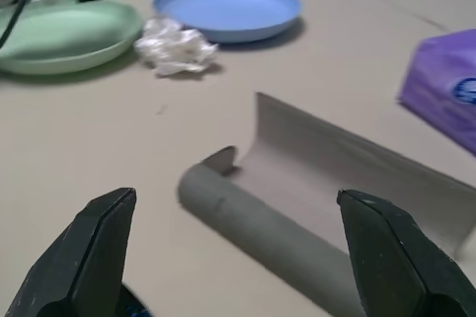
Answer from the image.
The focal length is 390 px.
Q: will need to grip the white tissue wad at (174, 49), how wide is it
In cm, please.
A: 5.0
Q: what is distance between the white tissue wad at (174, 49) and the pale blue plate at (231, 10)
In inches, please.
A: 7.3
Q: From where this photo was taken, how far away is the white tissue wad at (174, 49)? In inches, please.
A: 15.2
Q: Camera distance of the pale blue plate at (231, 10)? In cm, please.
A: 52.8
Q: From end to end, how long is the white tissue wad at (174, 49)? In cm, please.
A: 7.5
